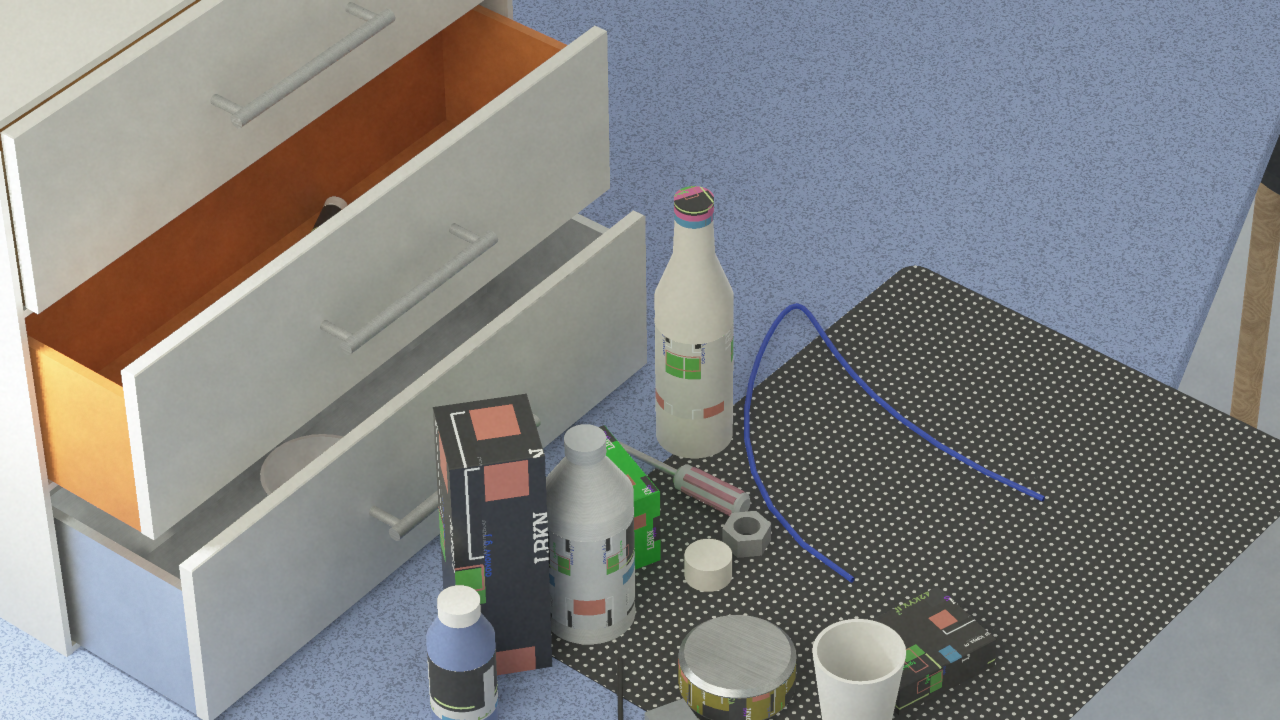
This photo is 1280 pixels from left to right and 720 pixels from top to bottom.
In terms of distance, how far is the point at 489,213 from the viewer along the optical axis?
2.87 metres

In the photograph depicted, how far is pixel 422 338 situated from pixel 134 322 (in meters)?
0.32

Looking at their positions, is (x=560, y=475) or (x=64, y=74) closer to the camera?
(x=64, y=74)

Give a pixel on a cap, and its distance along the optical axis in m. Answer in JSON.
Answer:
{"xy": [708, 565], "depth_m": 2.879}

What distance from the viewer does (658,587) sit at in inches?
113.86

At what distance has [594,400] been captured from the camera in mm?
3038

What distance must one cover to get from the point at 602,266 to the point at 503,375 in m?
0.12

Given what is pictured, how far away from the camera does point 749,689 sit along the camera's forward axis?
2760 mm

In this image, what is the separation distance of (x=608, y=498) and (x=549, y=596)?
0.08m

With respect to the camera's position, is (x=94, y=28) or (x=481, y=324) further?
(x=481, y=324)

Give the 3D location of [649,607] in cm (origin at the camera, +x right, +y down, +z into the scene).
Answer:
(0.7, 18.4, 287.6)

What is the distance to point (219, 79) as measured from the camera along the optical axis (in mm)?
2691

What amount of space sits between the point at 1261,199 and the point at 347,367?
118.1 cm

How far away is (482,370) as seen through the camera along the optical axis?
113.59 inches

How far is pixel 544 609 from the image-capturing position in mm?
2789

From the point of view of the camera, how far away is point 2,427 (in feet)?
8.95

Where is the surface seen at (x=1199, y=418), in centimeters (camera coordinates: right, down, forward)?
(43.8, 4.6, 303.3)

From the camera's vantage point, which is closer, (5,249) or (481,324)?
(5,249)

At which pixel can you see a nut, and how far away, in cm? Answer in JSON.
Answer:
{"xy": [747, 526], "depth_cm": 293.2}
